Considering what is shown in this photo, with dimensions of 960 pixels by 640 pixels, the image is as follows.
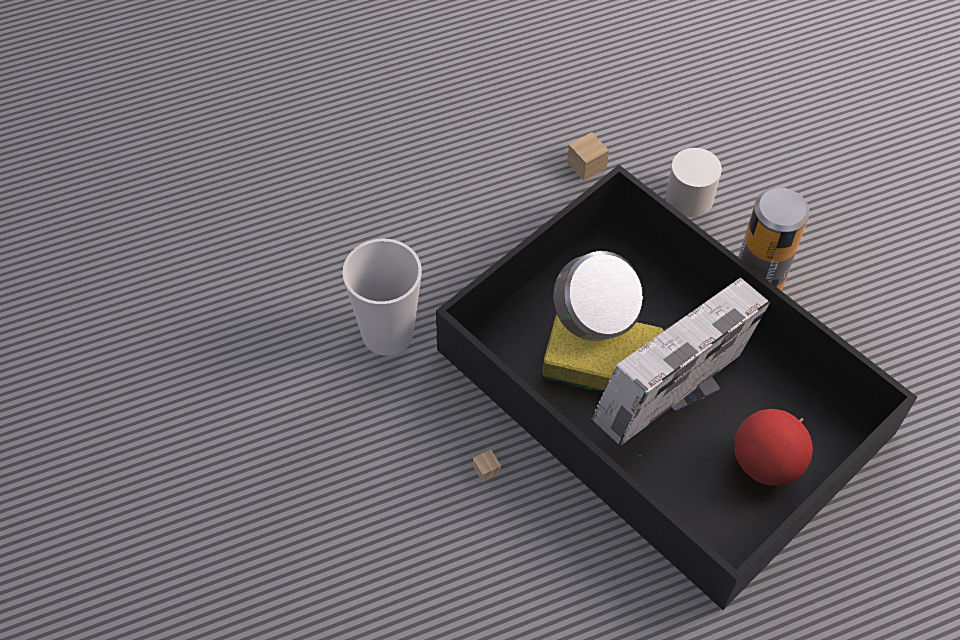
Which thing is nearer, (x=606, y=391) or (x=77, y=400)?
(x=606, y=391)

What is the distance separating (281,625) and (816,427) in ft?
1.79

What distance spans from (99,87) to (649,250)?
655 mm

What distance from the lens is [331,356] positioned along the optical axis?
1363 millimetres

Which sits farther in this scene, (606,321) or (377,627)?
(606,321)

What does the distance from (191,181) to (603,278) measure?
0.48 meters

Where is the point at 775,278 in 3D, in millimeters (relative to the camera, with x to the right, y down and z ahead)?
(298, -42, 1361)

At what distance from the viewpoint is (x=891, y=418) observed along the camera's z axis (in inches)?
49.13

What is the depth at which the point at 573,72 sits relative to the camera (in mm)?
1568

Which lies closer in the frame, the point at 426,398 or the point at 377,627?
the point at 377,627

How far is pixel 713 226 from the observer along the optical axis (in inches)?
57.24

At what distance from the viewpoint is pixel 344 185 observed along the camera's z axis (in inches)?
58.16

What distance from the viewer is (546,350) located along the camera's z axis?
1327 millimetres

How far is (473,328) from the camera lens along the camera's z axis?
1.38m

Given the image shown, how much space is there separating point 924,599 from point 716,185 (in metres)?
0.47

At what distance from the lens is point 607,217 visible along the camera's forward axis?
145.5cm

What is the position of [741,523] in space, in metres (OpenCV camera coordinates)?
(0.246, 0.191, 1.269)
